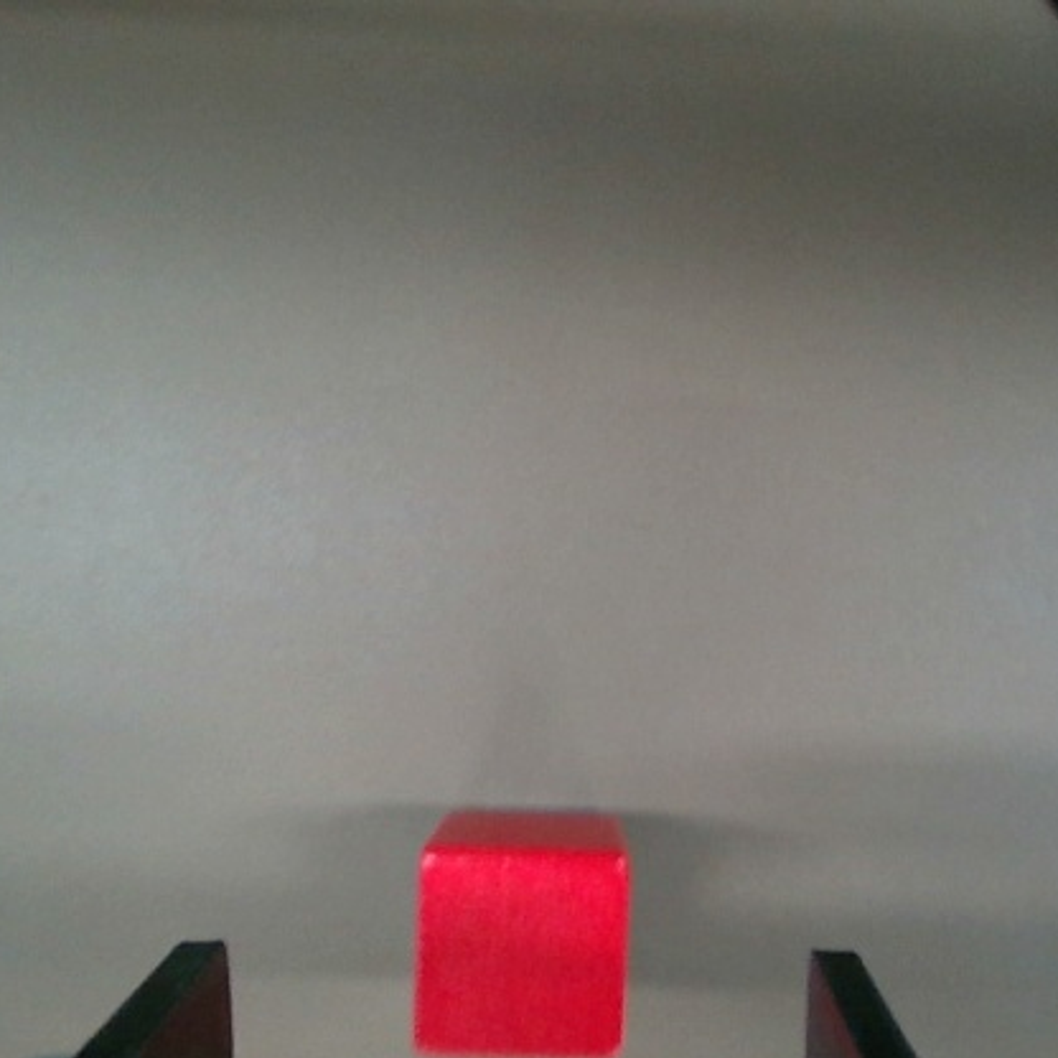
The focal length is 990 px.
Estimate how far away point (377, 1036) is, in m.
0.33
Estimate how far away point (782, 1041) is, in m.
0.33
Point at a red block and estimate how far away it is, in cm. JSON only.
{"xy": [517, 934], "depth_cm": 23.9}
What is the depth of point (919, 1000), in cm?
33.0
